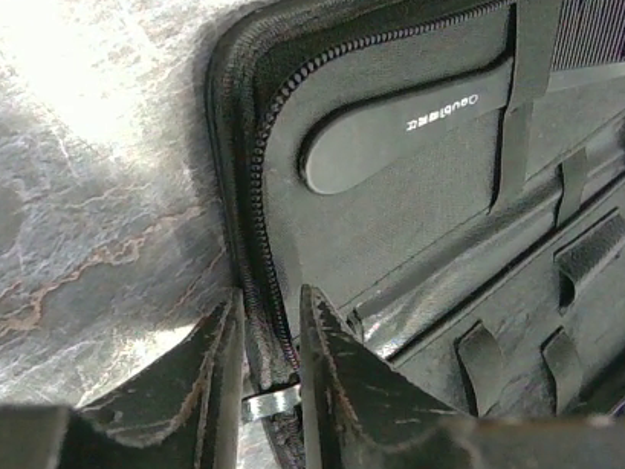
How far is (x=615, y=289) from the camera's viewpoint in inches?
11.31

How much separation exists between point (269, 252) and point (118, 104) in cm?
5.0

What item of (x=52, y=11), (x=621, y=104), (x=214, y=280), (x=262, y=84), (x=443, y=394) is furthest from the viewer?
(x=621, y=104)

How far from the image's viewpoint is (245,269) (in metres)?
0.142

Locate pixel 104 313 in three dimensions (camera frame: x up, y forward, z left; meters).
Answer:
(-0.017, 0.126, 0.044)

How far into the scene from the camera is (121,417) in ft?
0.232

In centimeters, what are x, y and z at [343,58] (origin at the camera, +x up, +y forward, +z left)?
(3.8, 12.9, -0.6)

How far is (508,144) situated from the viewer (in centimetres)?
19.7

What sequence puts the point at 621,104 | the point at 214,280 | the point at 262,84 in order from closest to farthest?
the point at 262,84, the point at 214,280, the point at 621,104

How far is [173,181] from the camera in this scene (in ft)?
0.404

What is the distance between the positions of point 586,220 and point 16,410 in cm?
26.2

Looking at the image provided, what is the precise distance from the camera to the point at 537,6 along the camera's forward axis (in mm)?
171

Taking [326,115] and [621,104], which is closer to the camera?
[326,115]

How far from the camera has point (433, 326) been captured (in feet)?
0.679

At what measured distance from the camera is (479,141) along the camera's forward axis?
0.619ft

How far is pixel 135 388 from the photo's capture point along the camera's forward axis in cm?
8.3

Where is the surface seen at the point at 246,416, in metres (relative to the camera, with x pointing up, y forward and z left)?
(-0.050, 0.163, 0.018)

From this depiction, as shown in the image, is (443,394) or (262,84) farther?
(443,394)

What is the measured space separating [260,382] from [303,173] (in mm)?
61

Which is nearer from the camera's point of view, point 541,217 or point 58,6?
point 58,6

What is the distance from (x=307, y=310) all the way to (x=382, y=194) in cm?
5.2

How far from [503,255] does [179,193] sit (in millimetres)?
142

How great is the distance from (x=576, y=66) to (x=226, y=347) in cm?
15.9
